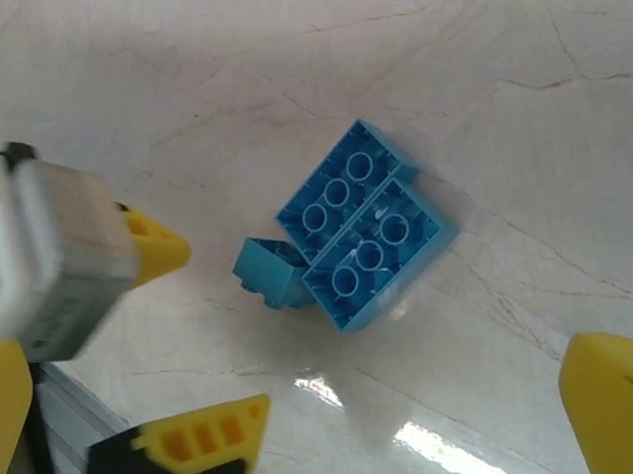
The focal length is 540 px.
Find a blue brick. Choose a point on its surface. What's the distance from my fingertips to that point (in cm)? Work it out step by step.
Where the fingertips would meet: pixel (292, 364), depth ≈ 9.3 cm
Blue brick: pixel (401, 232), depth ≈ 22.4 cm
Forward = object depth - fingertip depth = 22.4 - 9.3 = 13.1 cm
Right of the fingertips ≈ 4.8 cm
Down from the fingertips ≈ -0.6 cm
Distance = √(forward² + right² + down²) = √(13.1² + 4.8² + (-0.6)²) = 14.0 cm
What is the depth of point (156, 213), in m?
0.35
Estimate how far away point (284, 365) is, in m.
0.27
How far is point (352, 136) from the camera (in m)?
0.24
